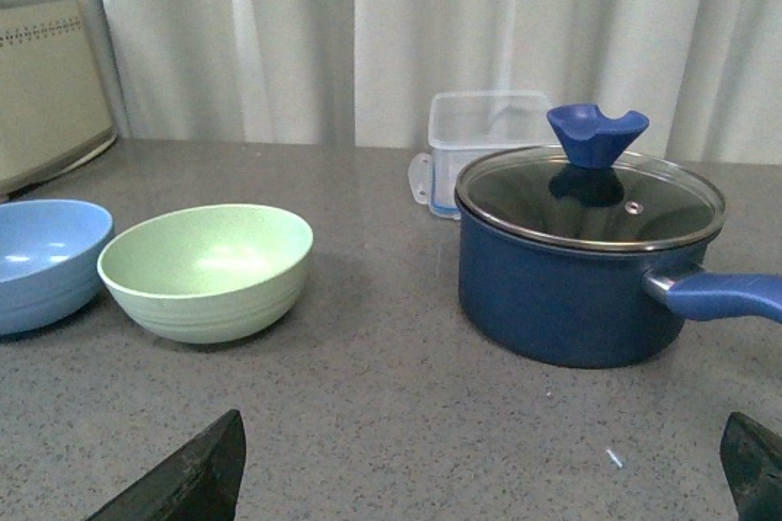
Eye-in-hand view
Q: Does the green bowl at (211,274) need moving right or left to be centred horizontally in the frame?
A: Right
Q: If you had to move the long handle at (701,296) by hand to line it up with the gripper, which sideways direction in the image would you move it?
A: Left
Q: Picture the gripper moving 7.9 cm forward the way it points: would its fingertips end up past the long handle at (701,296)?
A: No
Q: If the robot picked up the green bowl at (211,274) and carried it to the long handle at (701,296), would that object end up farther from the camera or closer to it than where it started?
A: Closer
